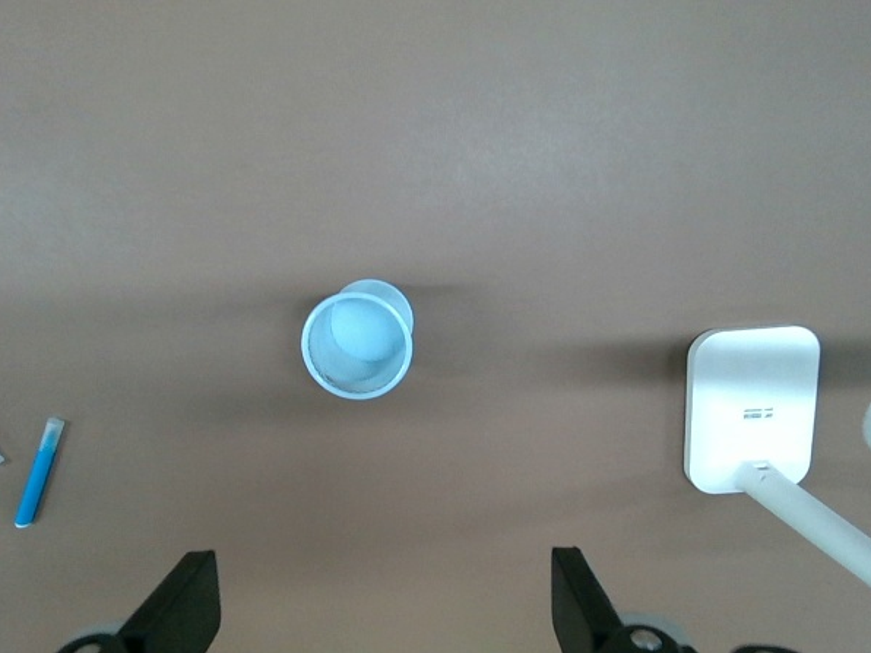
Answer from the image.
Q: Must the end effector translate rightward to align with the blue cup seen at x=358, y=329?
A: no
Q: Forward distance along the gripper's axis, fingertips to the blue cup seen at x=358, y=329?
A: 0.38 m
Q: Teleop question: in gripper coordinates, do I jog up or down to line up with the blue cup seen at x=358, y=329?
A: up
